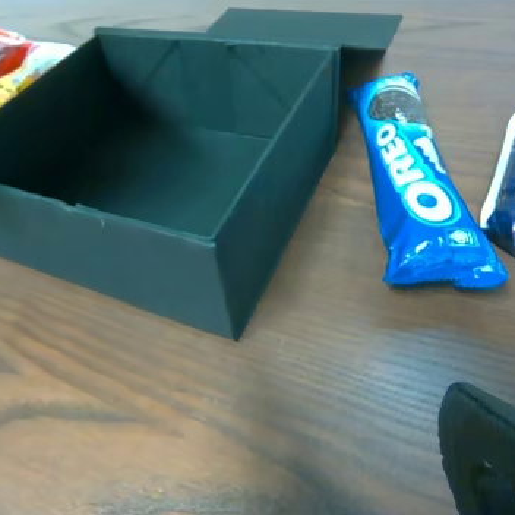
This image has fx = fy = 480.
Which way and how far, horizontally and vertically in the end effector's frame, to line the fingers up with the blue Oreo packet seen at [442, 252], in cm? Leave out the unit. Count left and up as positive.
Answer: [-12.1, -3.0]
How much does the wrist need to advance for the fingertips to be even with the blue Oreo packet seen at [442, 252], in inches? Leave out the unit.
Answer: 5.8
